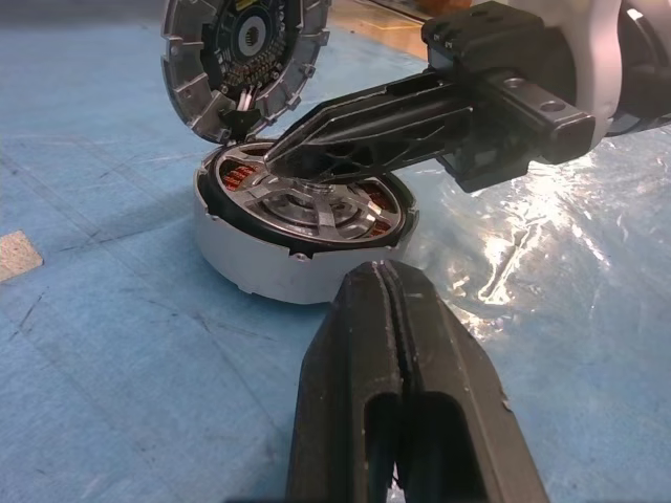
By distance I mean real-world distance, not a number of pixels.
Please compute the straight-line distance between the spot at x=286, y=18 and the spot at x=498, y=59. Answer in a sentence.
I'd say 8.7 cm.

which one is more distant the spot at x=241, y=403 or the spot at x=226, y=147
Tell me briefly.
The spot at x=226, y=147.

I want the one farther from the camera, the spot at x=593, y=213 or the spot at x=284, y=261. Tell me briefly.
The spot at x=593, y=213, by depth.

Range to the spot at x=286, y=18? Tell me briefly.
16.6 cm, roughly.

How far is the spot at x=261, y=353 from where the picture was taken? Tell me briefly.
14.4 cm from the camera.

